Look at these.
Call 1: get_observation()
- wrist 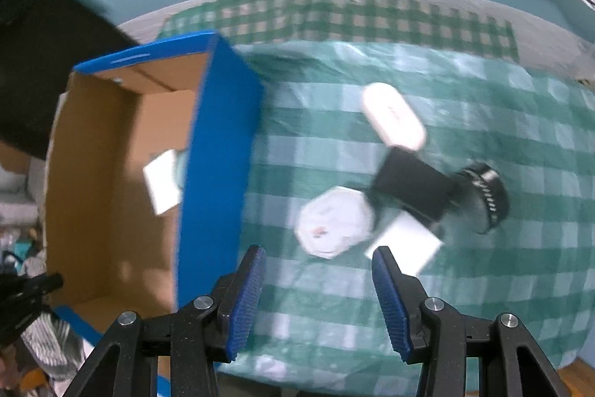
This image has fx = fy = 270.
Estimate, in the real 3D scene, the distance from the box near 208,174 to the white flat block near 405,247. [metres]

0.168 m

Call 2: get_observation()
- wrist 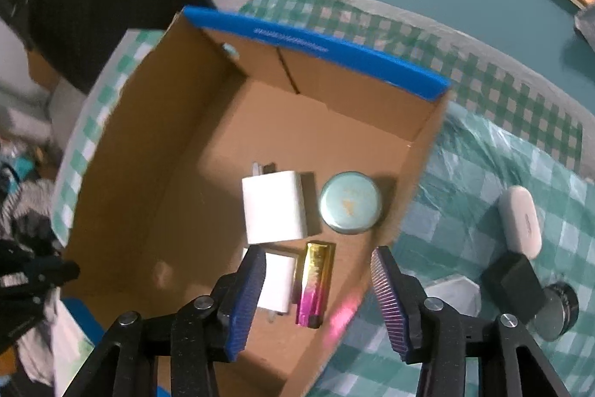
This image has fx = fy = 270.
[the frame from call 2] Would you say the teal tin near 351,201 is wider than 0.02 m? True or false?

true

